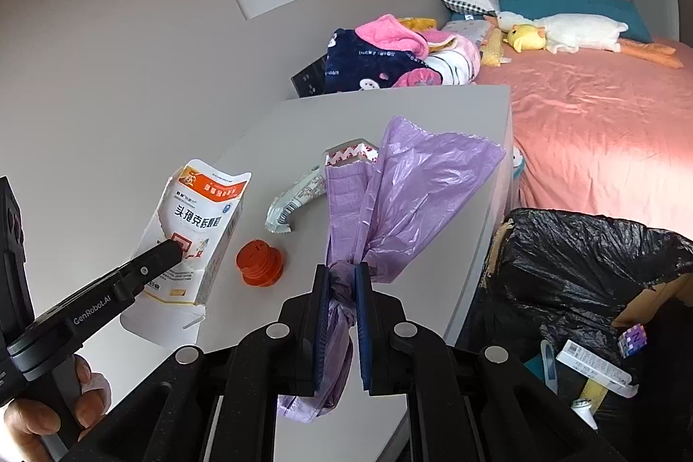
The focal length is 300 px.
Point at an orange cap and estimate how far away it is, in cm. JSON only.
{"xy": [260, 262], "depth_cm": 24.9}
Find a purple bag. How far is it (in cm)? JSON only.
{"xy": [389, 205], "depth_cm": 13.5}
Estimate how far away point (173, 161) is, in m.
0.473
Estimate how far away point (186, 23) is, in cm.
43.0
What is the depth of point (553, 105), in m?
0.732
